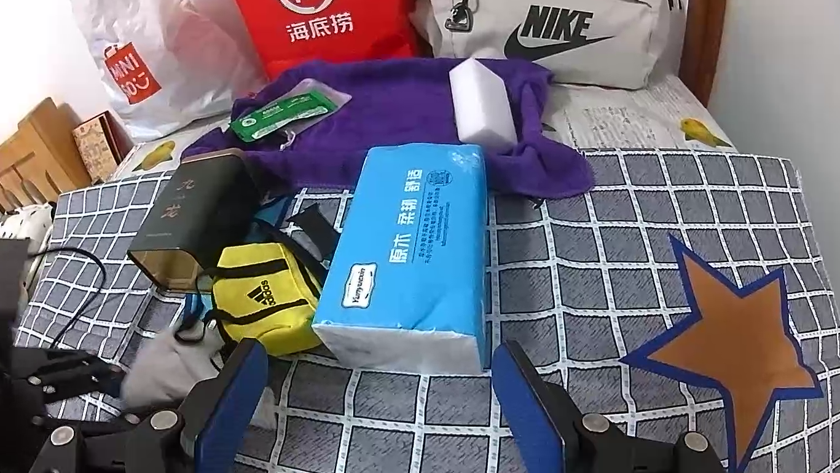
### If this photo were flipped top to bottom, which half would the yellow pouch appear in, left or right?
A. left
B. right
A

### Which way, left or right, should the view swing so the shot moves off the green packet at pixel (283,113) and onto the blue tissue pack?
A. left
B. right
B

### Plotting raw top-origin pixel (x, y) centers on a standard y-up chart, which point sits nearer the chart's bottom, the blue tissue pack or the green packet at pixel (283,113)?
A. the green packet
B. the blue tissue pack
A

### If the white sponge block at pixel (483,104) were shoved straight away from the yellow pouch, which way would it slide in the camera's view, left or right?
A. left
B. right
B

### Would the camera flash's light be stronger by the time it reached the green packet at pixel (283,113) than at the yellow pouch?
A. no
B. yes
A

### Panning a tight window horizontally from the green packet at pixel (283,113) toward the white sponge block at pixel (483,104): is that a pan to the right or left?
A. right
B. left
A

